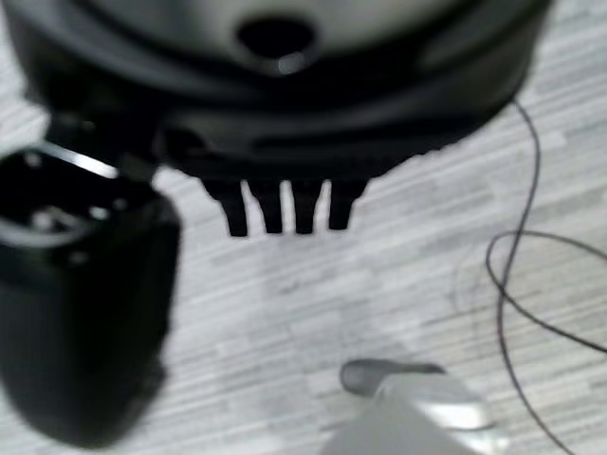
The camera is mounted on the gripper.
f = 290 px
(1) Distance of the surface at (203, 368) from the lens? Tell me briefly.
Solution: About 66.1 cm.
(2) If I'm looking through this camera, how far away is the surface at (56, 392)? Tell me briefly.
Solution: 7.2 cm.
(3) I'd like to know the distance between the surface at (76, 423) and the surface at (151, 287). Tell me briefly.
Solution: Around 4.4 cm, point to point.
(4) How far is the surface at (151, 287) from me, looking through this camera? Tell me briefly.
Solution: Around 7.6 cm.
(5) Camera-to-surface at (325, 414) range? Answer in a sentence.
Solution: The depth is 58.1 cm.
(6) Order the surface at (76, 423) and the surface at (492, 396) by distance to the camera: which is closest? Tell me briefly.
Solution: The surface at (76, 423), I think.
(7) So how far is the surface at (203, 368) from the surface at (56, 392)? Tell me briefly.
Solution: 66.6 cm or so.
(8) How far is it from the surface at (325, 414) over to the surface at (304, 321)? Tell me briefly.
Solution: roughly 18.6 cm
